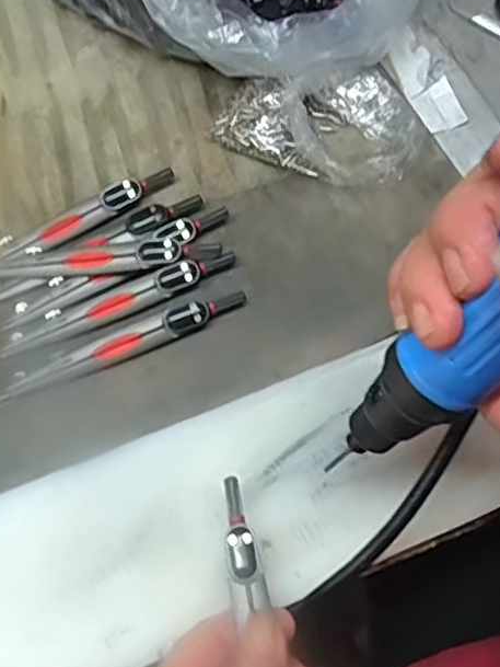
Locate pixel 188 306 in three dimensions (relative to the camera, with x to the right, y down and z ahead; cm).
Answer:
(-3.1, -1.4, 34.5)

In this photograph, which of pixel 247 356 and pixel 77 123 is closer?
pixel 247 356

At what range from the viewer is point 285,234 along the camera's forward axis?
0.38 metres

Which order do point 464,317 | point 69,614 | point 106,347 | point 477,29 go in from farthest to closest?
point 477,29 → point 106,347 → point 69,614 → point 464,317

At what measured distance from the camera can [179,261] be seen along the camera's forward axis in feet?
1.15

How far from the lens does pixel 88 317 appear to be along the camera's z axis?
0.35 m

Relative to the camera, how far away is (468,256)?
0.19m

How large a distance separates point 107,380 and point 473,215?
20.4 cm

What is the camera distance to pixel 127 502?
31.0 centimetres

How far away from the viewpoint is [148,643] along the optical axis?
28.5cm

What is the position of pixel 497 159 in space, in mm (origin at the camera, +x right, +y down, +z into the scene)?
(67, -47, 188)

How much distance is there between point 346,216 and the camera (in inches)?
14.94

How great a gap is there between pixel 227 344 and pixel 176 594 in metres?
0.12

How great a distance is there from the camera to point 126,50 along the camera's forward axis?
434 millimetres

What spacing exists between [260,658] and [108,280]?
19.8 centimetres

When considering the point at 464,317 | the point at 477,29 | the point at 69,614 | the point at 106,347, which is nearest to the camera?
the point at 464,317

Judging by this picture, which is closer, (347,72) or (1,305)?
(1,305)

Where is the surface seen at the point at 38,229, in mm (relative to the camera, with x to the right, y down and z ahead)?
(-117, -57, 372)

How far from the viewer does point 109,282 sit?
35.3 cm

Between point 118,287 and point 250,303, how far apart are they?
0.07 metres

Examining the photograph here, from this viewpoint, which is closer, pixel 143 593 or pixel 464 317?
pixel 464 317

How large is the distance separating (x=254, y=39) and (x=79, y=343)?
0.19 metres

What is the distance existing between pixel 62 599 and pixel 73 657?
0.02m
